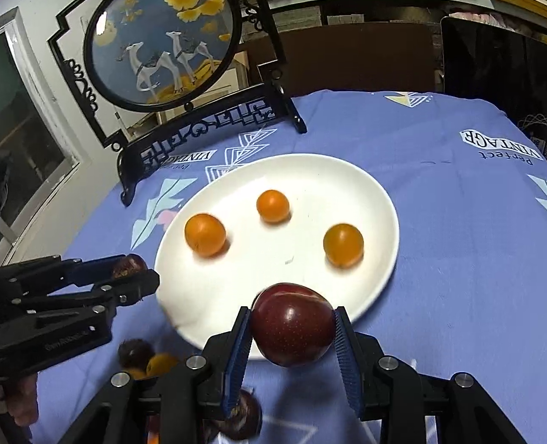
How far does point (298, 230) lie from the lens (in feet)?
0.910

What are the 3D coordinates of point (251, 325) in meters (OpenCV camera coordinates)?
(-0.010, 0.045, 0.109)

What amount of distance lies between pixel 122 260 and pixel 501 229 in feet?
1.177

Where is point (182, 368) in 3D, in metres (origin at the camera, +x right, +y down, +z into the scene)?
(-0.029, 0.045, 0.069)

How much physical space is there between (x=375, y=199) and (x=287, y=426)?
22.5cm

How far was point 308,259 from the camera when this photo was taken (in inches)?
9.77

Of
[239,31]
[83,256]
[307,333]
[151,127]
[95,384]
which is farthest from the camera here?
[151,127]

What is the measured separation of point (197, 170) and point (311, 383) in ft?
1.305

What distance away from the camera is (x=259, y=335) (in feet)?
0.349

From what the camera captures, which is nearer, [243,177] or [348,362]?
[348,362]

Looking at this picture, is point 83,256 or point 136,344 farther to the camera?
point 83,256

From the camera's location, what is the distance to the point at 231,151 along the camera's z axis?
1.567 ft

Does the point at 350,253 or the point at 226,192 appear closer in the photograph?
the point at 350,253

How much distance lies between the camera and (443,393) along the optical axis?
0.176 feet

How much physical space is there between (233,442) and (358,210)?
25.3cm

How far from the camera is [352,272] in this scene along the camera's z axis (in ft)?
0.730

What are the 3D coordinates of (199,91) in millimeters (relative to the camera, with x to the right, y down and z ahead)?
(-141, -247, 433)

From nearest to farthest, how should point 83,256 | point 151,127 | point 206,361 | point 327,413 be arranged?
point 206,361 < point 327,413 < point 83,256 < point 151,127

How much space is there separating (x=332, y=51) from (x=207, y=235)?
1.028m

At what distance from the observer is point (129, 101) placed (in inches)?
16.26

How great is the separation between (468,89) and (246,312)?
3.685 ft

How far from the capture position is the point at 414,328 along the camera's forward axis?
174mm

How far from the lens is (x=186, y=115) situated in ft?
1.510
